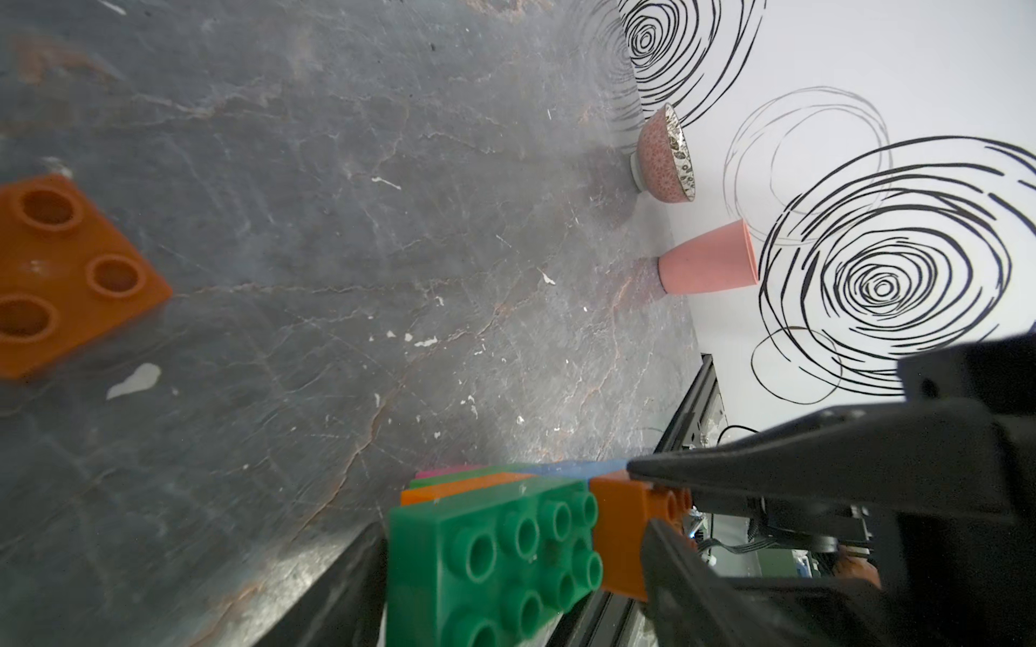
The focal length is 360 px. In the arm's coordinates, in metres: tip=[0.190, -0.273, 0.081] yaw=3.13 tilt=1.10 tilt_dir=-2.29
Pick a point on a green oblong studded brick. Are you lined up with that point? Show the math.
Green oblong studded brick: at (492, 559)
Spot straight below the gripper: (513, 532)
Gap right in the picture ≈ -0.014 m
Gap up in the picture ≈ -0.002 m
Picture right, in the arm's axes = (cos(yaw), sin(yaw)) = (cos(3.13), sin(3.13)) = (-1.000, 0.012)
Picture up, in the arm's axes = (-sin(yaw), cos(yaw)) = (-0.012, -1.000)
Move = gap right * picture right + gap up * picture up = -0.014 * (-1.000, 0.012) + (-0.002) * (-0.012, -1.000) = (0.014, 0.002) m
Goal = tip + move = (0.190, -0.273) + (0.014, 0.002) = (0.204, -0.271) m
Distance to move = sqrt(0.014^2 + 0.002^2) = 0.014 m
Lined up (within 0.02 m)? 0.014 < 0.02, so yes
